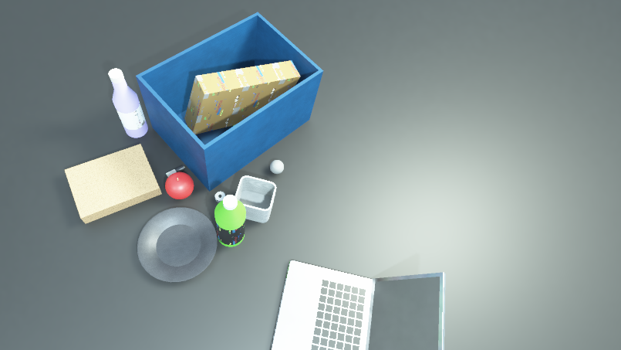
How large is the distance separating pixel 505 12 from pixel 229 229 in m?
1.45

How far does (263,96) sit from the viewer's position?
1.06 m

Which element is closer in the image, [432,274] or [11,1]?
[432,274]

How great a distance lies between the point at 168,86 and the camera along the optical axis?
40.60 inches

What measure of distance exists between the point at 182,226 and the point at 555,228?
1063 mm

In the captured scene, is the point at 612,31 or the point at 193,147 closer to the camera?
the point at 193,147

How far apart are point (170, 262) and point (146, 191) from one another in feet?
0.61

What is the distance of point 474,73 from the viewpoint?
143.9 centimetres

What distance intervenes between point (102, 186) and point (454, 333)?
3.114 ft

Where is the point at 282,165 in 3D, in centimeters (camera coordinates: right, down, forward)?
(-7.8, -2.6, 110.2)

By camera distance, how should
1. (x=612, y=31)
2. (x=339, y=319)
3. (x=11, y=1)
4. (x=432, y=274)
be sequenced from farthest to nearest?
(x=612, y=31)
(x=11, y=1)
(x=339, y=319)
(x=432, y=274)

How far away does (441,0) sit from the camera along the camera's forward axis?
160.1 centimetres

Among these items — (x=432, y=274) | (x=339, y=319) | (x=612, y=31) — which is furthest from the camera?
(x=612, y=31)

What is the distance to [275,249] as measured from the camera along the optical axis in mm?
1024

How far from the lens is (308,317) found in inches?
37.40

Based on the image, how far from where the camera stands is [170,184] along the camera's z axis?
0.99m

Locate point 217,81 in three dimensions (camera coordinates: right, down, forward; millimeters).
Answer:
(-221, -222, 943)

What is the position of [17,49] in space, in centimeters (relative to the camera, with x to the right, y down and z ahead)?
(-87.8, -37.6, 116.8)

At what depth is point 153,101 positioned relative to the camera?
3.106 ft

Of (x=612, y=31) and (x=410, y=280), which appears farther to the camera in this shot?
(x=612, y=31)

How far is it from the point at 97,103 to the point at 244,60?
17.34 inches

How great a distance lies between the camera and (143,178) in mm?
1010

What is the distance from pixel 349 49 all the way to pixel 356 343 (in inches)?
37.35
